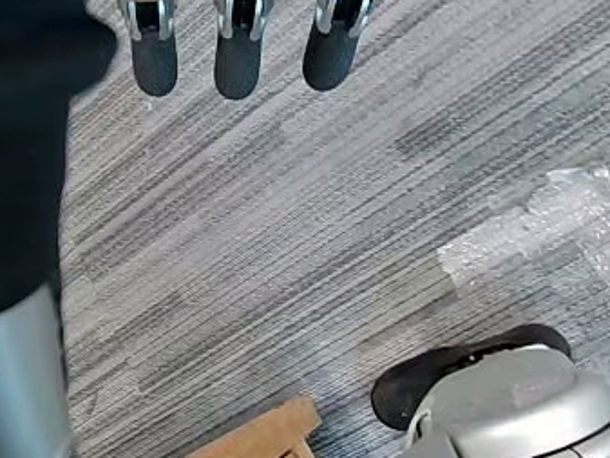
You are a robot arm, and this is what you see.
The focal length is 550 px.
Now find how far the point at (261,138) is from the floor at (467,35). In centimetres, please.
~25.9 cm
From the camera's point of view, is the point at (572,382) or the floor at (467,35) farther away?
The floor at (467,35) is farther.
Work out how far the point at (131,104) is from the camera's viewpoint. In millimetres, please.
Roughly 751 mm.
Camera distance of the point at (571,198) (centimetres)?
Roughly 62.7 cm.
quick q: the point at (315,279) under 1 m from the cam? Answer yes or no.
yes
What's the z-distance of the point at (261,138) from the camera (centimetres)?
The depth is 70.0 cm.
